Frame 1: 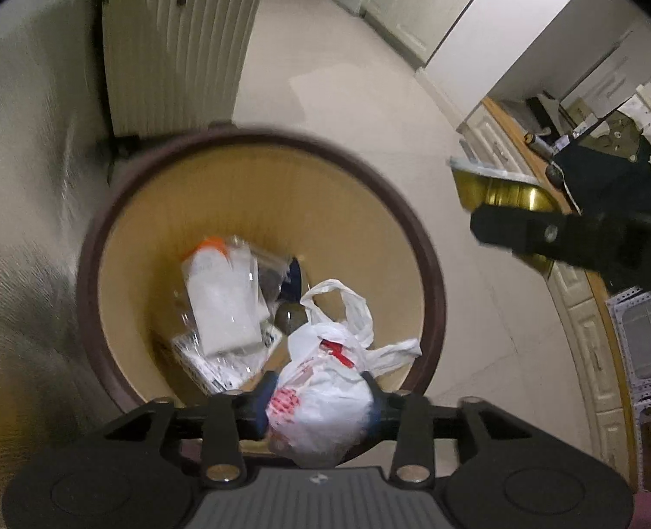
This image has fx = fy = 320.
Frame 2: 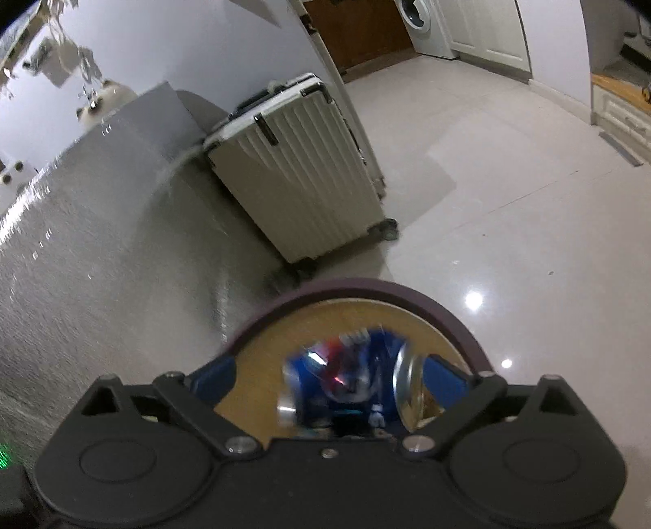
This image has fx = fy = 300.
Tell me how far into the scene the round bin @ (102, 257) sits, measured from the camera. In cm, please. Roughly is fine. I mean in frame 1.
16
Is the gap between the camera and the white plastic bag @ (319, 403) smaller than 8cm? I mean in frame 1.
No.
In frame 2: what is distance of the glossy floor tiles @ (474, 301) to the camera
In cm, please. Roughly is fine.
71
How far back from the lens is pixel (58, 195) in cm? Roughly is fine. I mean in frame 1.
27
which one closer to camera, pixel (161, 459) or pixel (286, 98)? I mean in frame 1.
pixel (161, 459)
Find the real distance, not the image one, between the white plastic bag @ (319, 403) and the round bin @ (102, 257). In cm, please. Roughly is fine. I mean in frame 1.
16
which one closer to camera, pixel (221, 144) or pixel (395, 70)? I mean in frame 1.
pixel (221, 144)
